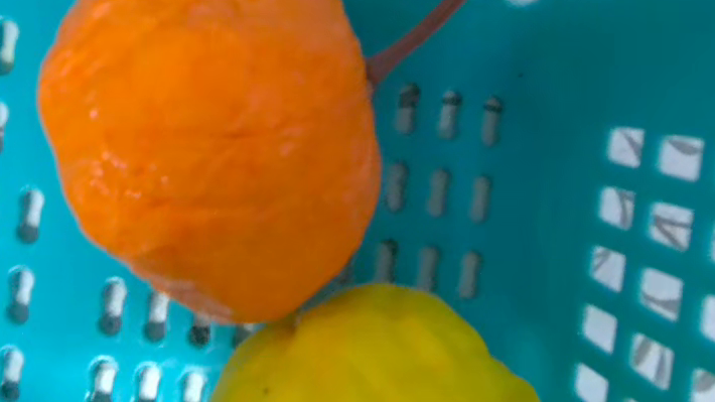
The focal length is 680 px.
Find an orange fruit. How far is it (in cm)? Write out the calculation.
Position in the image: (205, 82)
Endpoints: (59, 169), (367, 79)
Size in the image = √((367 − 59)² + (169 − 79)²) = 321 px
Actual size ≈ 4.2 cm
Depth = focal length × actual size ÷ size in the image = 680 × 4.2 ÷ 321 = 8.9 cm
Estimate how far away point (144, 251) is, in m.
0.088
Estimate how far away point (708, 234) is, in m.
0.104
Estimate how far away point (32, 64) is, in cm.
13.5
